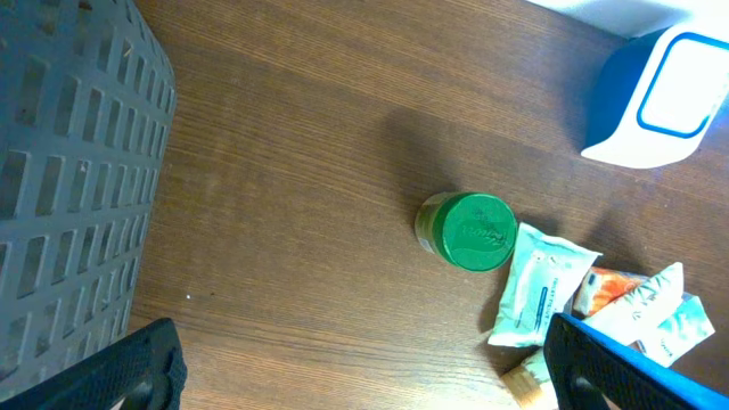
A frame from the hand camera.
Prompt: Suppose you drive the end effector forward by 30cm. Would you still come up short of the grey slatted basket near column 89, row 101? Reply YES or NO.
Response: NO

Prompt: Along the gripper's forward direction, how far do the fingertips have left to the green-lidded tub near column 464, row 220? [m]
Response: 0.191m

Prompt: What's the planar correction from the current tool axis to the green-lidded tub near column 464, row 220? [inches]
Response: Right: 3.1in / down: 2.7in

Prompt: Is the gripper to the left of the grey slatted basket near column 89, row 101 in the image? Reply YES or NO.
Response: NO

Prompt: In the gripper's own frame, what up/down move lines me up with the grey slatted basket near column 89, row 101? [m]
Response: Up: 0.038m

